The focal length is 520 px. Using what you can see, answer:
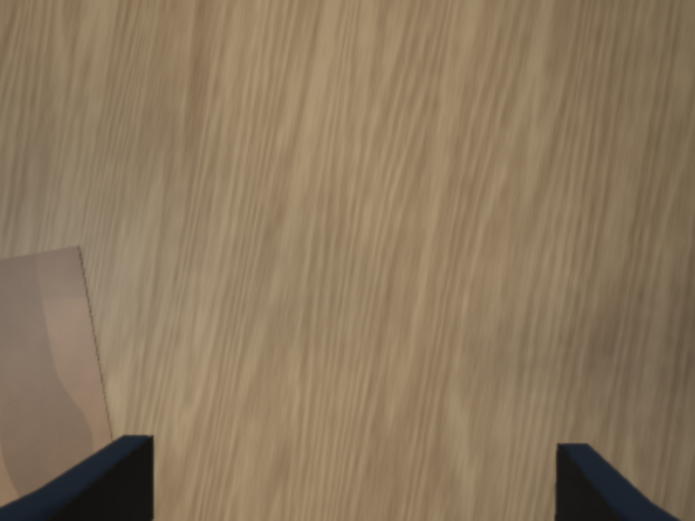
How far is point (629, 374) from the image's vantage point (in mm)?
258

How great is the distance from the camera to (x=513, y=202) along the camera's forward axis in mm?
264

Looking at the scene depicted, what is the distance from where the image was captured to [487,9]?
0.872ft

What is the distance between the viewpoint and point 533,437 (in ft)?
0.861

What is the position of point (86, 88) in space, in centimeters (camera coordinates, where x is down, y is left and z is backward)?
(-9.1, 13.6, -28.6)

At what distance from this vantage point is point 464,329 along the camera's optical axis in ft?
0.873

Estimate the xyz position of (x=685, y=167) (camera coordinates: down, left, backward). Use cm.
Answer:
(-4.9, -17.8, -25.5)

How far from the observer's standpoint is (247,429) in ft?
0.908

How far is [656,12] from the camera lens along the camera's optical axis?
257 mm

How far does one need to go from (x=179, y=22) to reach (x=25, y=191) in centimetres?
12.1

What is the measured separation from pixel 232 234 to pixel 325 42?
0.113m

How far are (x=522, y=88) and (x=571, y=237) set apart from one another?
0.272 feet

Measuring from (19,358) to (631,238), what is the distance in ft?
1.072

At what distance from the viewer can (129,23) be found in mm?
284

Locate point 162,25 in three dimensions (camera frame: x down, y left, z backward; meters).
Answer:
(-0.124, 0.096, -0.282)

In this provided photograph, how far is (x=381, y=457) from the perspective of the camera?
0.270m
